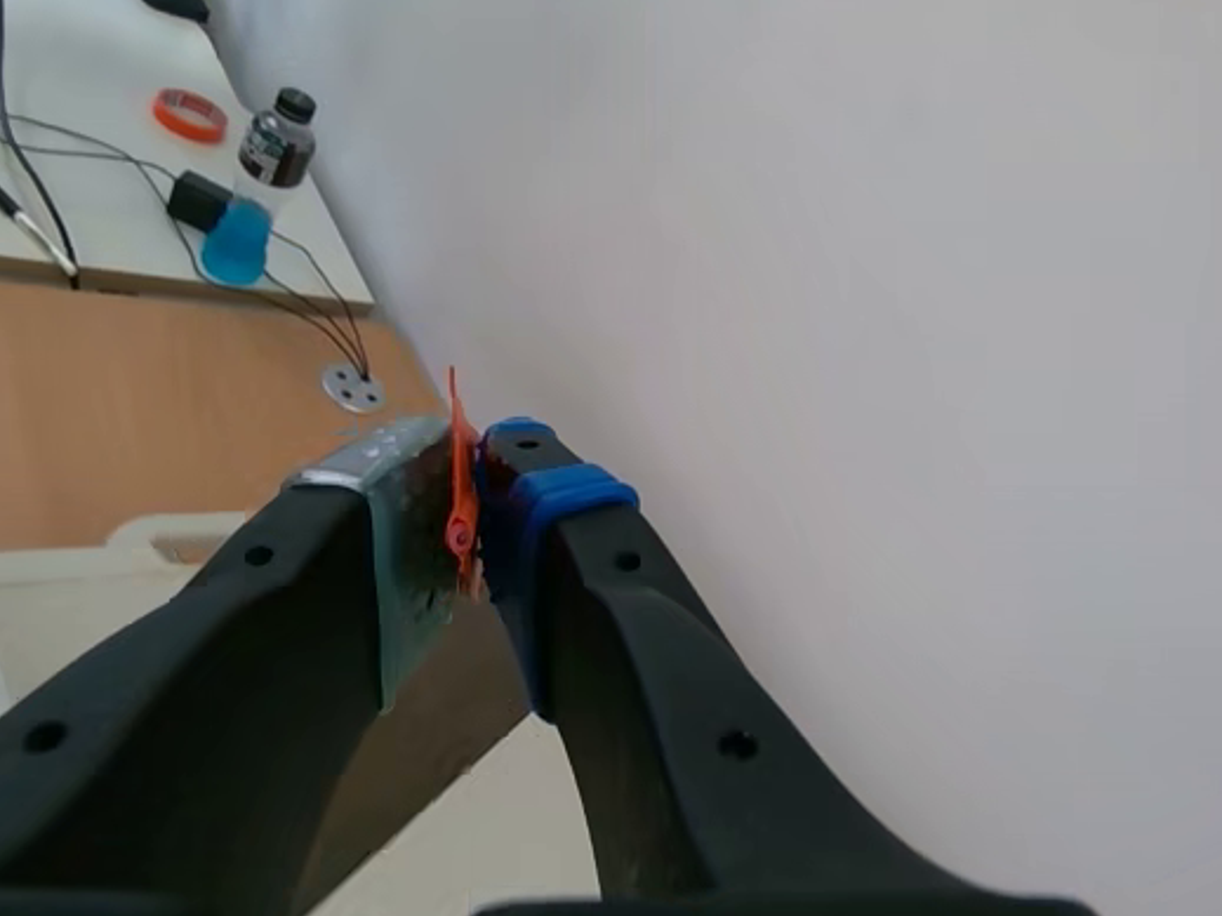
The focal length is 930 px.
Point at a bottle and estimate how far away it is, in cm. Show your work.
Position in the image: (276, 151)
Edges: (234, 175), (286, 197)
Size in the image = sqrt((286 - 234)**2 + (197 - 175)**2) = 56 px
Physical size ~ 5.7 cm
Distance = focal length * physical size / size in the image = 930 * 5.7 / 56 = 94.7 cm
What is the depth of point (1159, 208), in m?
0.536
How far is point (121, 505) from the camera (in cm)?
74.7
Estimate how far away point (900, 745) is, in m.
0.659
